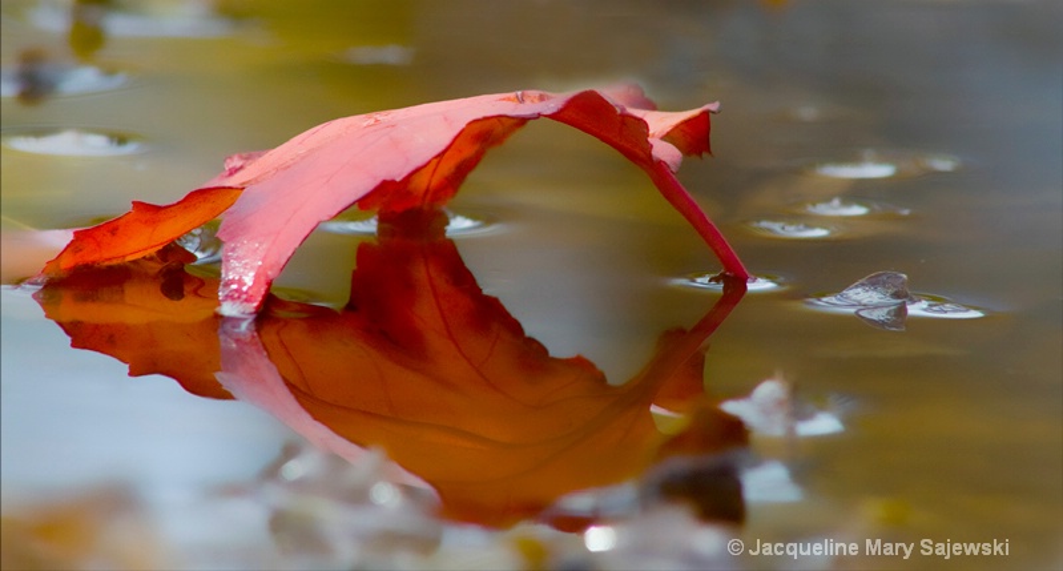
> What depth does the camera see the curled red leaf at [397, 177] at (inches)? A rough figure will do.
Approximately 7 in.
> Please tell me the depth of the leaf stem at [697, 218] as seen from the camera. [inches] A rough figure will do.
Approximately 8 in.
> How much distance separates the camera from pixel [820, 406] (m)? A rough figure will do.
Approximately 0.16 m.
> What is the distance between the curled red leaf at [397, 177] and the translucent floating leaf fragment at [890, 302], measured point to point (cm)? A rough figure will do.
Approximately 6 cm.
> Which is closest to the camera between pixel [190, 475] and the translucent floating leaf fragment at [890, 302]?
Pixel [190, 475].
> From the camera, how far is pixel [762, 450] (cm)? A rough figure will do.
Approximately 15 cm.
